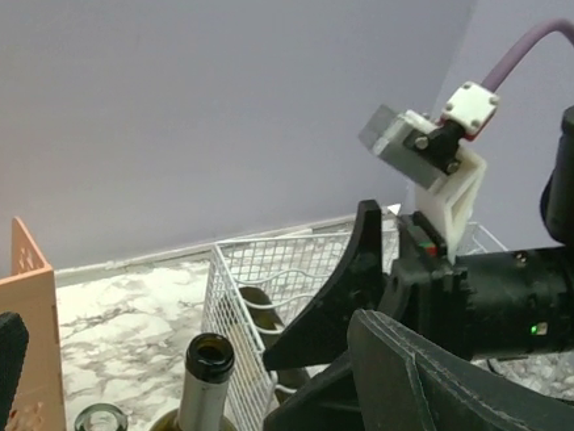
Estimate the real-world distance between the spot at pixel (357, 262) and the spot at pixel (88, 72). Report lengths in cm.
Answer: Approximately 46 centimeters.
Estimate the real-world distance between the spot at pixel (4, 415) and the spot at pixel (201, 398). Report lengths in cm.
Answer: Approximately 21 centimeters.
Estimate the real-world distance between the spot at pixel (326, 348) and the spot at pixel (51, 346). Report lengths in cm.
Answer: Approximately 21 centimeters.
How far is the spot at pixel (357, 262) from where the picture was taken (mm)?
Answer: It's 342 millimeters away.
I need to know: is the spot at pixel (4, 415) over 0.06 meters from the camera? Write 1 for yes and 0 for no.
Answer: 1
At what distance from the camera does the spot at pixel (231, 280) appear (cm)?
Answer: Looks like 61 centimeters.
